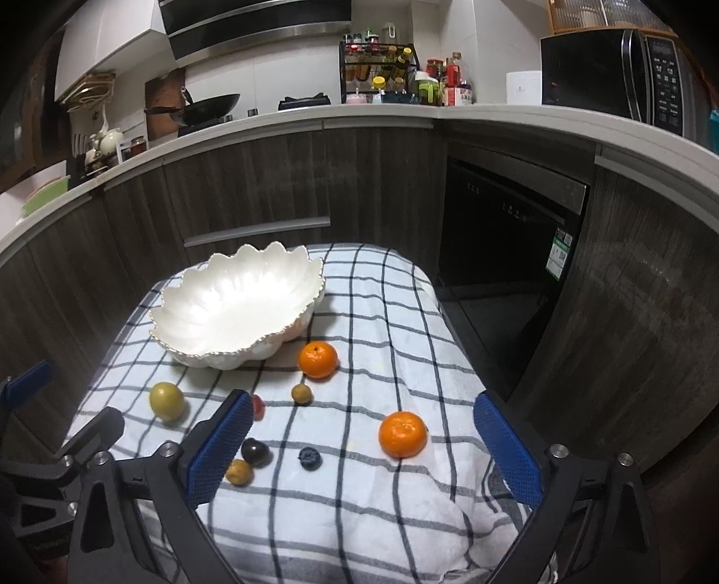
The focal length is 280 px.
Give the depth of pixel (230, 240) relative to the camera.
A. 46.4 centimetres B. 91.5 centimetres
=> B
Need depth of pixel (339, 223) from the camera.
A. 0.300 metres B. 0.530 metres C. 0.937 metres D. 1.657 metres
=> C
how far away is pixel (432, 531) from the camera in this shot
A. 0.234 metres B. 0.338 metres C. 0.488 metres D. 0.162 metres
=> D
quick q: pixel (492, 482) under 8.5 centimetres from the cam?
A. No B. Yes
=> A
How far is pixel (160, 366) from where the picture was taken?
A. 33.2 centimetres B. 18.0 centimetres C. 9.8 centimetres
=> A
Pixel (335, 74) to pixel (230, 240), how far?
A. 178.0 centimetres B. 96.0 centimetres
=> B
